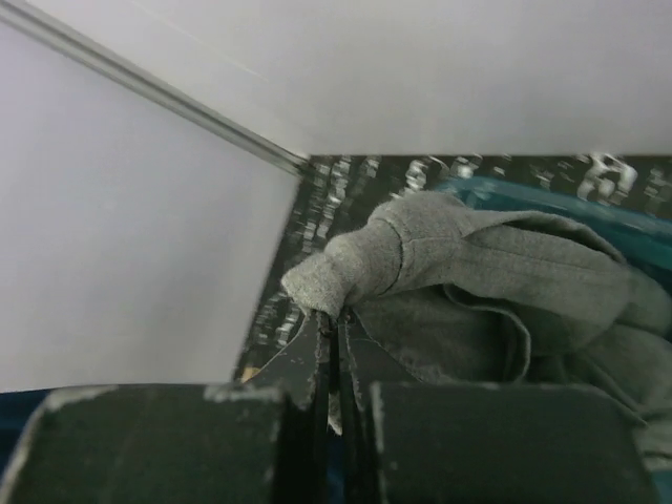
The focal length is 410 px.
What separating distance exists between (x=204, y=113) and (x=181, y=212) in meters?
0.17

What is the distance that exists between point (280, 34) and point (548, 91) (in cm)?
24.8

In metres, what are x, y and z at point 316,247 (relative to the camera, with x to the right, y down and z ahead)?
(-0.040, -0.016, 0.696)

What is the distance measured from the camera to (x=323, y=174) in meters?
0.74

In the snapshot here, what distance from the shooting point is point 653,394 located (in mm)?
225

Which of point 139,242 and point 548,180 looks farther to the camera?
point 139,242

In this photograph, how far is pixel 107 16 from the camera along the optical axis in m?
0.47

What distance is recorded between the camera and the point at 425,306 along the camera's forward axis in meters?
0.17

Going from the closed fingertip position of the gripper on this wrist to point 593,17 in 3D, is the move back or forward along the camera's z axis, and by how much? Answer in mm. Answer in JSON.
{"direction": "forward", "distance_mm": 106}

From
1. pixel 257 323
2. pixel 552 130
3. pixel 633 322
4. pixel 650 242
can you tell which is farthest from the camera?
pixel 257 323

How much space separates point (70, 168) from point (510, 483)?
70.7 centimetres

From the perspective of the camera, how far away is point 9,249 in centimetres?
56.5

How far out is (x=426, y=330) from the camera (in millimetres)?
175

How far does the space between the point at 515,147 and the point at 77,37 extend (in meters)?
0.58

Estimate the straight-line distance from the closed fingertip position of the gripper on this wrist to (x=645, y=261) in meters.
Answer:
0.27

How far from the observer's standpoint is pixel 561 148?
0.43m

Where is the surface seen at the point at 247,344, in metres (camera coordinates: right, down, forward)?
(-0.170, 0.162, 0.754)

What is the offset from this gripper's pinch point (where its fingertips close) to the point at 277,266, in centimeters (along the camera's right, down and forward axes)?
(-11.3, -0.2, 60.8)

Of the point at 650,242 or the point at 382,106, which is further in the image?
the point at 382,106

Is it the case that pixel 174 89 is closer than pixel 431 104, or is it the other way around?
pixel 431 104

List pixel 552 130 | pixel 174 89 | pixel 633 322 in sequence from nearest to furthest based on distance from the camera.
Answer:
1. pixel 633 322
2. pixel 552 130
3. pixel 174 89

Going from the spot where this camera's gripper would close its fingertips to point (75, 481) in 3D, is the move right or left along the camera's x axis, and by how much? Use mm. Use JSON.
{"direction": "left", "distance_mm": 18}

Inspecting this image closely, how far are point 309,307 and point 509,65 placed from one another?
29.9cm

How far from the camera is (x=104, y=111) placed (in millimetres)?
603

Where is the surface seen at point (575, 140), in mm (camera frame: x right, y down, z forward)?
(236, -116, 407)

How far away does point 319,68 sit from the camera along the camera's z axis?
17.02 inches

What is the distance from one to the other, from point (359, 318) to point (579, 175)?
0.40 metres
